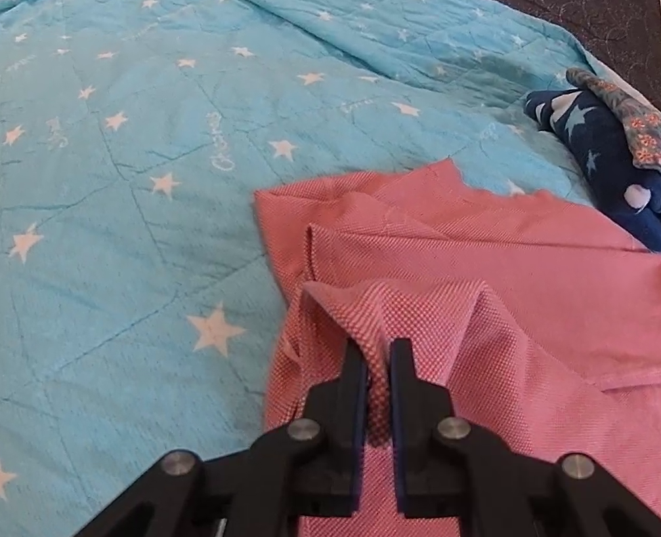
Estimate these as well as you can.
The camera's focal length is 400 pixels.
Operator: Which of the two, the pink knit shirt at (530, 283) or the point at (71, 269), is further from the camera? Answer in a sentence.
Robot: Between the pink knit shirt at (530, 283) and the point at (71, 269), the more distant from the lens is the pink knit shirt at (530, 283).
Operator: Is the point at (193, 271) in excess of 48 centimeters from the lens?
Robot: no
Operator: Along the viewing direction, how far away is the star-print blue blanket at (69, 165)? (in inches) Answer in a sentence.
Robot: In camera coordinates, the star-print blue blanket at (69, 165) has a depth of 9.5 inches.
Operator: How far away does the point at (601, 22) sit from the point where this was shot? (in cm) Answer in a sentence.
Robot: The point at (601, 22) lies at roughly 67.9 centimeters from the camera.
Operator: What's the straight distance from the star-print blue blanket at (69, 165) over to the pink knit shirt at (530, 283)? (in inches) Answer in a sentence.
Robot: The vector from the star-print blue blanket at (69, 165) to the pink knit shirt at (530, 283) has a length of 13.3 inches.
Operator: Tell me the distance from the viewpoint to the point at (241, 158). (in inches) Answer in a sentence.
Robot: The z-distance from the camera to the point at (241, 158) is 10.6 inches.
